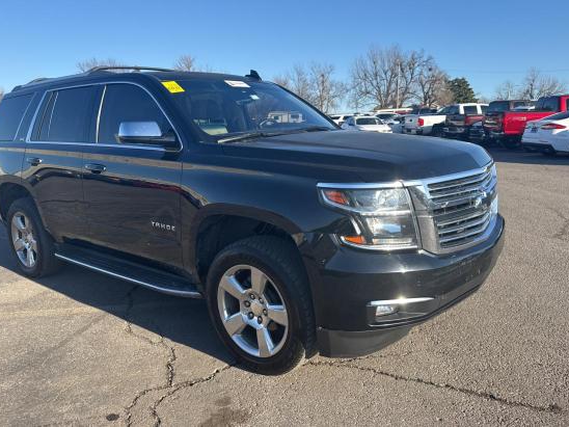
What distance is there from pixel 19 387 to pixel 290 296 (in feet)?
6.29

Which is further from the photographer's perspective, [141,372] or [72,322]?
[72,322]

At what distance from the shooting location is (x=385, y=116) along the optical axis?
141 feet

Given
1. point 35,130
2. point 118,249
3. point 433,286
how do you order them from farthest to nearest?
point 35,130 → point 118,249 → point 433,286

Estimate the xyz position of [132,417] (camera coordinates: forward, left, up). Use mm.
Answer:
(2841, 886, -1186)

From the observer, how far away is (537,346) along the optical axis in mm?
3425

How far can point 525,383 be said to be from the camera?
3004mm

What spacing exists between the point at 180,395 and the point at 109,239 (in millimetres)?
1652

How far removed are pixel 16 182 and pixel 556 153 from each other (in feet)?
51.8

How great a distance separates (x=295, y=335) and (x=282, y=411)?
0.44 m

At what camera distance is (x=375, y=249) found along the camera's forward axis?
2.68 metres

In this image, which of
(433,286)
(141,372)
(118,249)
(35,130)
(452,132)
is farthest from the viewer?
(452,132)

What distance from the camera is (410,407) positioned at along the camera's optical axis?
112 inches

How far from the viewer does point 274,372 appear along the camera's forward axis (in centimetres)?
317

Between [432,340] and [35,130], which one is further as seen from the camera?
[35,130]

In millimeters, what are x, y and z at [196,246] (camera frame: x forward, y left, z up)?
(3470, 623, -236)

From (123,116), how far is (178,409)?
2353 millimetres

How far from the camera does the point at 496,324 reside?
376cm

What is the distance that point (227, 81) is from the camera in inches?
170

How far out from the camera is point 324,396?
298cm

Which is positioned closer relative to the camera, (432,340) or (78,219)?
(432,340)

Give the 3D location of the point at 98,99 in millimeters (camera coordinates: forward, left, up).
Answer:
(4209, 1611, 987)

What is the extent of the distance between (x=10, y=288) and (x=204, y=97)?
302 centimetres
